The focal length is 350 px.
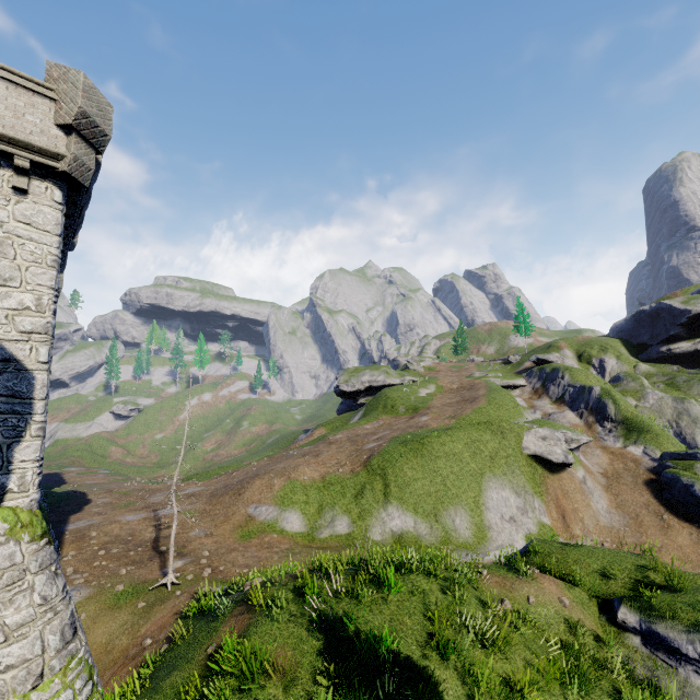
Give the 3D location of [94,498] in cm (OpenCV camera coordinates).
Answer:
(-1983, 1151, 2717)

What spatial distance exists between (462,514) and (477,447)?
501 cm

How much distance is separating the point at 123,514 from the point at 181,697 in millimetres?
18418

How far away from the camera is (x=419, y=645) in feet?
27.8

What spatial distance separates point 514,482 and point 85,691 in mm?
23449

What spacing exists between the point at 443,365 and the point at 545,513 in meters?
44.0

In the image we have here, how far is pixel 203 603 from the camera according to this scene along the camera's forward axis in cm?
1203

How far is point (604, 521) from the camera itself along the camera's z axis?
2291 cm

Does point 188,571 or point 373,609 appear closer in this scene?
point 373,609

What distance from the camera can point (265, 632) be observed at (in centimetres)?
887

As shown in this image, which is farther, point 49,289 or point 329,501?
point 329,501

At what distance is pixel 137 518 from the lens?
2209 centimetres

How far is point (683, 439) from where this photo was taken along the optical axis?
37.4m

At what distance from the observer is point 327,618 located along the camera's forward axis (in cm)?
905

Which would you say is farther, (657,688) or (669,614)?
(669,614)

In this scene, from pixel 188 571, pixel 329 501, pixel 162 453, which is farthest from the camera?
pixel 162 453

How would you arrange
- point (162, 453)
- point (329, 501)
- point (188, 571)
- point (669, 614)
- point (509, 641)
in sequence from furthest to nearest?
point (162, 453), point (329, 501), point (188, 571), point (669, 614), point (509, 641)

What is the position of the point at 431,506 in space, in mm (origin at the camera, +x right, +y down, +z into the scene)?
(5220, 10055, 22422)

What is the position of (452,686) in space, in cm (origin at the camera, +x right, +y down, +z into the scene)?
(228, 750, 780)

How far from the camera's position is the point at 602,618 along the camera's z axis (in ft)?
37.6

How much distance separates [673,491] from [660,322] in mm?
38749

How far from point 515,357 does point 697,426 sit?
27.4 meters

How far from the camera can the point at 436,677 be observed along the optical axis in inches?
311
